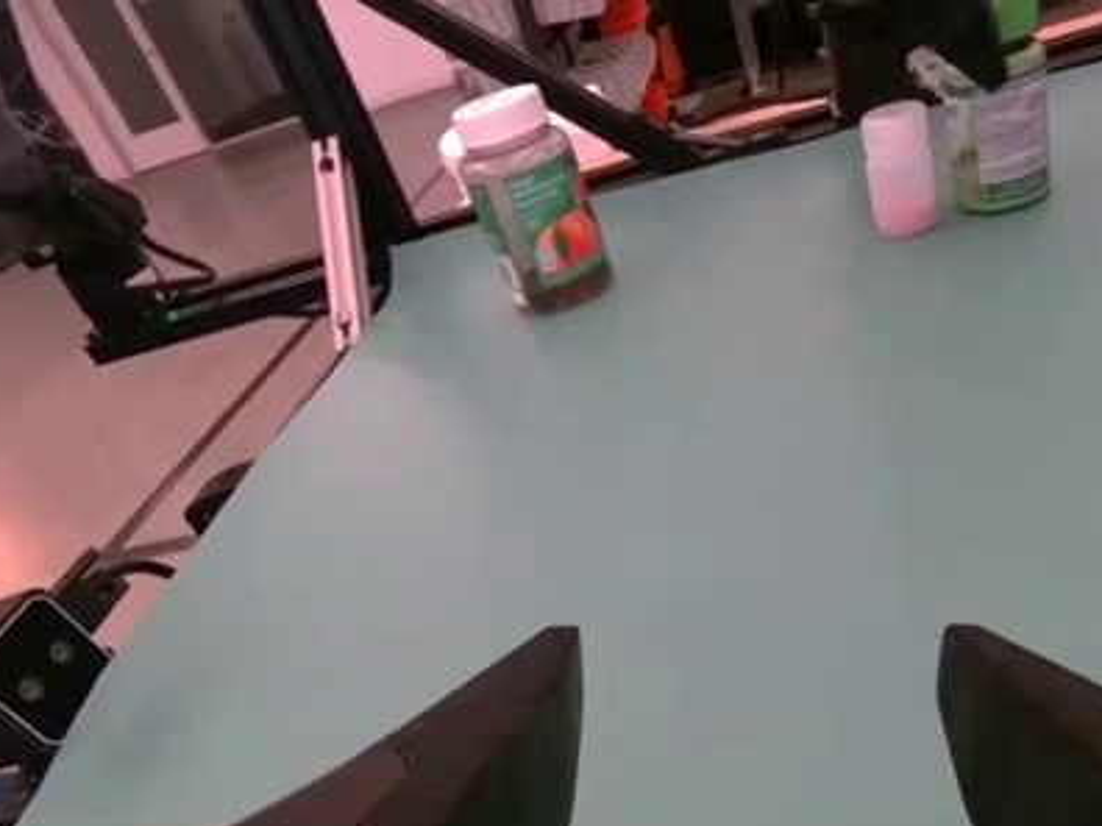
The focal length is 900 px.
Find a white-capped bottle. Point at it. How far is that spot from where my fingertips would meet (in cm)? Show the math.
Where the fingertips would meet: at (759, 659), depth ≈ 10.9 cm
White-capped bottle: at (530, 162), depth ≈ 48.1 cm
Forward = object depth - fingertip depth = 48.1 - 10.9 = 37.2 cm
Right of the fingertips ≈ -8.6 cm
Down from the fingertips ≈ -20.2 cm
Straight-line distance = √(forward² + right² + down²) = √(37.2² + (-8.6)² + (-20.2)²) = 43.2 cm
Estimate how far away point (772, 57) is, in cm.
359.0
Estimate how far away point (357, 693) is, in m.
0.303
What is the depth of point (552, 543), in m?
0.342
